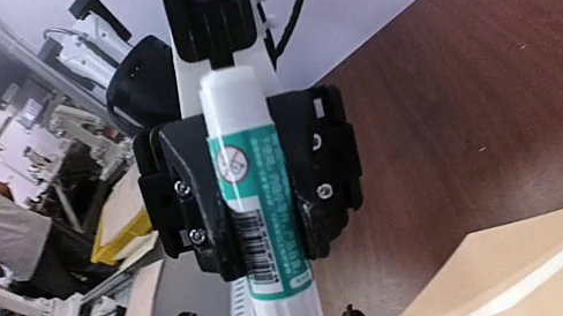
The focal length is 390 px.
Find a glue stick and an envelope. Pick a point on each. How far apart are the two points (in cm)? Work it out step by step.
Glue stick: pixel (248, 158), depth ≈ 10.0 cm
Envelope: pixel (525, 306), depth ≈ 26.0 cm
Gap across the image ≈ 27.5 cm
Depth gap = 26.0 - 10.0 = 16.0 cm
Distance = √(gap across the image² + depth gap²) = √(27.5² + 16.0²) = 31.8 cm
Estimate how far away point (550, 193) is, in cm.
30.1
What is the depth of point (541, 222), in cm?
28.8
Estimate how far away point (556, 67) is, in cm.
36.3
